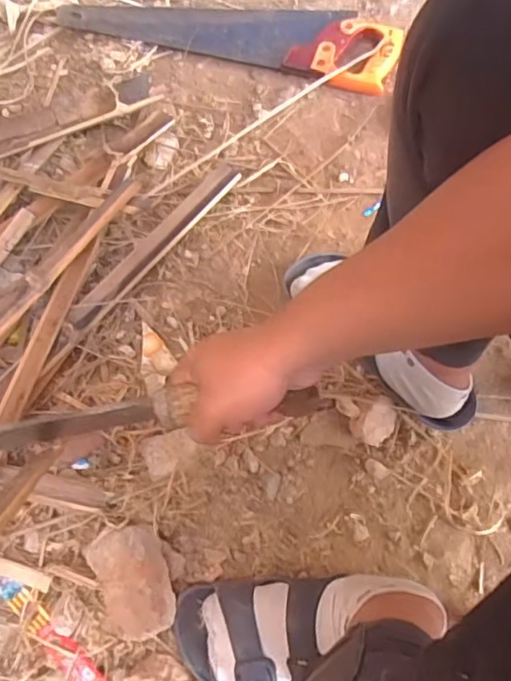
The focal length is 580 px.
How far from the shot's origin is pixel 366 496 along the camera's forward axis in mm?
688

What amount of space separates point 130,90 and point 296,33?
270mm

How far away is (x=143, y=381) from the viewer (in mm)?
654

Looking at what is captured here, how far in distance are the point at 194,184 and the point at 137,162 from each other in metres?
0.089

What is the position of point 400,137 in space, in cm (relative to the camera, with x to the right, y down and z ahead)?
(10.3, -14.7, 41.1)

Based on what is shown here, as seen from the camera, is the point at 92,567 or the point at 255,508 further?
the point at 255,508

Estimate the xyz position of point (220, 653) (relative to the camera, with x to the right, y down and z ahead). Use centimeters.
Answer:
(-3.7, 31.1, 60.2)

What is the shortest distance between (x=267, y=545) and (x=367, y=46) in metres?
0.738

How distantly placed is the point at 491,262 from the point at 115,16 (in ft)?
2.585

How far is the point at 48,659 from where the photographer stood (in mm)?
600

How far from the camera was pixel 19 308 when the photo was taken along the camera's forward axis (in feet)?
2.121

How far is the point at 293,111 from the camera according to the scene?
84.3 cm

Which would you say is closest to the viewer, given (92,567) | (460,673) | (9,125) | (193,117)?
(460,673)

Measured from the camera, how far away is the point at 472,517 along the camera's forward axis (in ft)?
2.258

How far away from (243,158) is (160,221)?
0.154 metres

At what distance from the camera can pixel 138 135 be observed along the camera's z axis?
774 mm

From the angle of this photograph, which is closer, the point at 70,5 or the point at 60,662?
the point at 60,662

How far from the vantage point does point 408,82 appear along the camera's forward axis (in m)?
0.383

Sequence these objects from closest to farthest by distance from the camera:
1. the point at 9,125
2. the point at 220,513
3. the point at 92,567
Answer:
the point at 92,567 < the point at 220,513 < the point at 9,125

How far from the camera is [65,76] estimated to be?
2.785 feet

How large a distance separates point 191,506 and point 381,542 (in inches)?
8.57

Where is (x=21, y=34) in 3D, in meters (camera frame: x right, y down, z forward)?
(-0.387, -0.507, 0.896)

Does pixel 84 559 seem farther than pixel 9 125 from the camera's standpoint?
No
